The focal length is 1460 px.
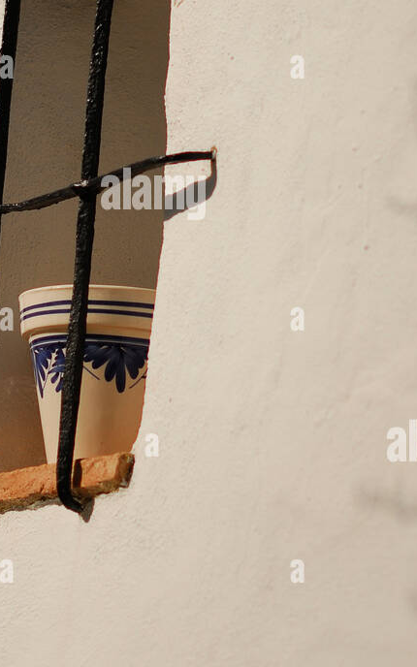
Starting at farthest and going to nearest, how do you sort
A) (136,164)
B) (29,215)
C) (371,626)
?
(29,215) → (136,164) → (371,626)

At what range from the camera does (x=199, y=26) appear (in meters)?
2.17

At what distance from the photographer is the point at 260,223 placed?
2018mm

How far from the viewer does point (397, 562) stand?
180 centimetres

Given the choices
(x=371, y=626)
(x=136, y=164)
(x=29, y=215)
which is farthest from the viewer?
(x=29, y=215)

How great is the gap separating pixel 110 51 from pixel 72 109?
145 mm

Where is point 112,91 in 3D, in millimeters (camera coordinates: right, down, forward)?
(-175, -439, 2629)

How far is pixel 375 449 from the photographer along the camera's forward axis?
72.5 inches

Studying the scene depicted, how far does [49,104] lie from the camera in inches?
100

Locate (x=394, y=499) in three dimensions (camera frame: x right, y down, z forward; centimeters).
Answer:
(23, 20, 181)

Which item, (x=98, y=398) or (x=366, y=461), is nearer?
(x=366, y=461)

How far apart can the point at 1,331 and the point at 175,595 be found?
664 mm

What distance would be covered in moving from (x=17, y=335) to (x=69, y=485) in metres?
0.44

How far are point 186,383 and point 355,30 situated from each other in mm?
545

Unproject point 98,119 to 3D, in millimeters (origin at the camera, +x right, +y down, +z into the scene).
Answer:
(-168, -326, 2211)

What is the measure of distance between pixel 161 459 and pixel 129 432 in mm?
241

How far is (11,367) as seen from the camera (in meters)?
2.51

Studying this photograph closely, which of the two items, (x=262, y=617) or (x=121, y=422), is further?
(x=121, y=422)

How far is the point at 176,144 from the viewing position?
2156 mm

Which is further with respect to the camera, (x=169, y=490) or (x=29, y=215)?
(x=29, y=215)

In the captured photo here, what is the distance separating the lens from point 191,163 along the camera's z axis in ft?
7.01

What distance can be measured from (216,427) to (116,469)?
0.18 meters

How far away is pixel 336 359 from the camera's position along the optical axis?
1902 mm
